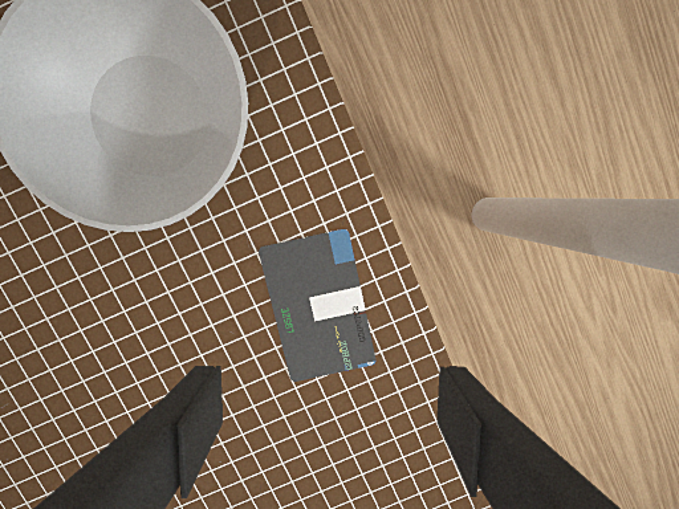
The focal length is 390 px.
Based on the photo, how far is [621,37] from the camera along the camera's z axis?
38.72 inches

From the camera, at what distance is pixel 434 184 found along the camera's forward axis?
3.355 ft

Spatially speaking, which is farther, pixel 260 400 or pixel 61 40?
pixel 260 400

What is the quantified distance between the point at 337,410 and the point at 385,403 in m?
0.030

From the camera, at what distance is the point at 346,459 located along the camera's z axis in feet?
0.822

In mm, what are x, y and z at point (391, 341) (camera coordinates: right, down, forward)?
(32, 53, 240)

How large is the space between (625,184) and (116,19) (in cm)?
121.7

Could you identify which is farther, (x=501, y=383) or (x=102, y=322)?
(x=501, y=383)

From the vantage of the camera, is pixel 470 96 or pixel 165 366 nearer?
pixel 165 366

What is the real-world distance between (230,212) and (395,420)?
6.48 inches

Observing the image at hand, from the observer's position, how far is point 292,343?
0.237 meters

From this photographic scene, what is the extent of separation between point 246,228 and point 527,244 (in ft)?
3.283

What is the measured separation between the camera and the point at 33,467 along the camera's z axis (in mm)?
244

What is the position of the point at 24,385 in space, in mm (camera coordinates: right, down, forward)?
(-191, 79, 236)

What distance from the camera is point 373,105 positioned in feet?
3.241

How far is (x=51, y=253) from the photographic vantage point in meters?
0.225

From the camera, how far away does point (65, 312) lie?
0.230 m

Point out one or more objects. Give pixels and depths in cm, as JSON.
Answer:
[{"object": "bowl", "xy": [120, 108], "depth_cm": 21.1}, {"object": "card", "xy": [317, 305], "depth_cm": 23.4}]
